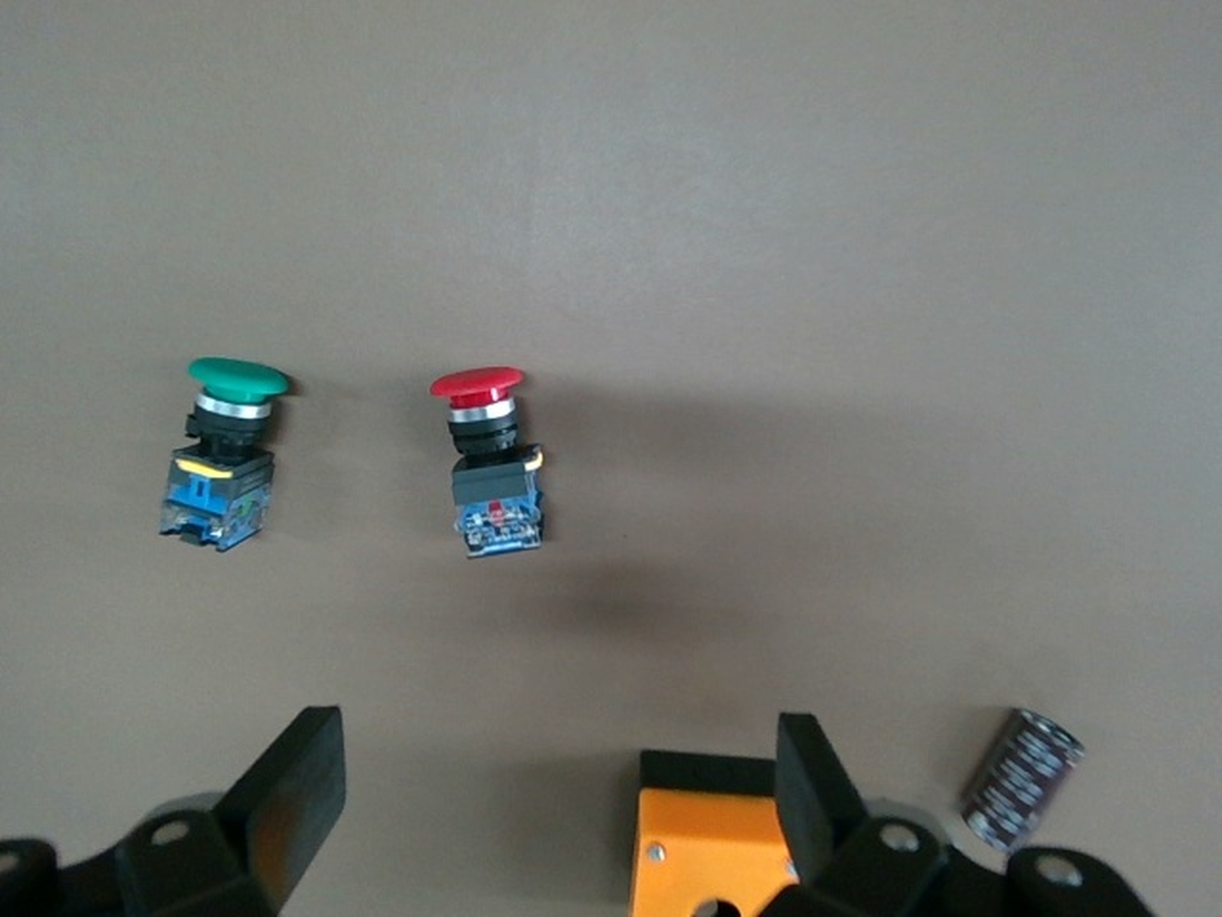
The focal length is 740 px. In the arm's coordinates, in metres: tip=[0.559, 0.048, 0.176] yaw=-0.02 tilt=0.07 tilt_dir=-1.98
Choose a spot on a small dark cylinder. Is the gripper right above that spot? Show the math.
Small dark cylinder: pixel (1016, 778)
Where the gripper would land: (599, 517)
Error right in the image ≈ 0.197 m
Error up in the image ≈ -0.124 m
Image right, in the arm's axes = (cos(yaw), sin(yaw)) = (cos(-0.02), sin(-0.02)) = (1.000, -0.020)
Image up, in the arm's axes = (-sin(yaw), cos(yaw)) = (0.020, 1.000)
Move = error right · image right + error up · image up = 0.197 · (1.000, -0.020) + (-0.124) · (0.020, 1.000) = (0.195, -0.128) m
Target = tip + move = (0.559, 0.048) + (0.195, -0.128) = (0.754, -0.080) m
Distance to move = √(0.195² + (-0.128)²) = 0.233 m
Lined up (within 0.02 m)? 0.233 ≥ 0.02, so no
